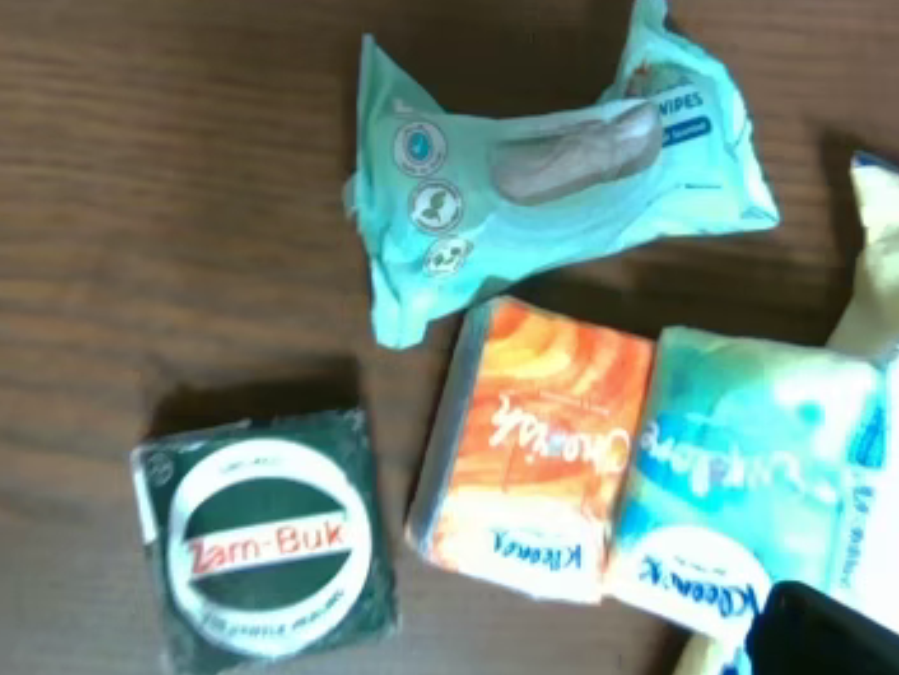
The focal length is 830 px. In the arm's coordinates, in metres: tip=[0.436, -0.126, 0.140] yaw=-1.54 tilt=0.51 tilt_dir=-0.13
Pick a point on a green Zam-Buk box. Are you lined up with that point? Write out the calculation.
Green Zam-Buk box: at (266, 541)
Where the gripper would land: (296, 490)
Gap right in the picture ≈ -0.007 m
Gap up in the picture ≈ -0.013 m
Picture right, in the arm's axes = (cos(yaw), sin(yaw)) = (cos(-1.54), sin(-1.54)) = (0.031, -1.000)
Picture up, in the arm's axes = (-sin(yaw), cos(yaw)) = (1.000, 0.031)
Move = gap right * picture right + gap up * picture up = -0.007 * (0.031, -1.000) + (-0.013) * (1.000, 0.031) = (-0.013, 0.007) m
New position = tip + move = (0.436, -0.126) + (-0.013, 0.007) = (0.423, -0.119) m
Length of the move = sqrt((-0.013)^2 + 0.007^2) = 0.015 m
Lined up (within 0.02 m)? 0.015 < 0.02, so yes
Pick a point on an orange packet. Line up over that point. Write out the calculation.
Orange packet: at (543, 401)
Where the gripper would land: (296, 490)
Gap right in the picture ≈ 0.065 m
Gap up in the picture ≈ 0.024 m
Picture right, in the arm's axes = (cos(yaw), sin(yaw)) = (cos(-1.54), sin(-1.54)) = (0.031, -1.000)
Picture up, in the arm's axes = (-sin(yaw), cos(yaw)) = (1.000, 0.031)
Move = gap right * picture right + gap up * picture up = 0.065 * (0.031, -1.000) + 0.024 * (1.000, 0.031) = (0.026, -0.064) m
New position = tip + move = (0.436, -0.126) + (0.026, -0.064) = (0.462, -0.190) m
Length of the move = sqrt(0.026^2 + (-0.064)^2) = 0.069 m
Lined up before the move (within 0.02 m)? 0.069 >= 0.02, so no
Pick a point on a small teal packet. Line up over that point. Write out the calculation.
Small teal packet: at (492, 199)
Where the gripper would land: (296, 490)
Gap right in the picture ≈ 0.048 m
Gap up in the picture ≈ 0.076 m
Picture right, in the arm's axes = (cos(yaw), sin(yaw)) = (cos(-1.54), sin(-1.54)) = (0.031, -1.000)
Picture up, in the arm's axes = (-sin(yaw), cos(yaw)) = (1.000, 0.031)
Move = gap right * picture right + gap up * picture up = 0.048 * (0.031, -1.000) + 0.076 * (1.000, 0.031) = (0.077, -0.046) m
New position = tip + move = (0.436, -0.126) + (0.077, -0.046) = (0.513, -0.172) m
Length of the move = sqrt(0.077^2 + (-0.046)^2) = 0.090 m
Lined up before the move (within 0.02 m)? 0.090 >= 0.02, so no
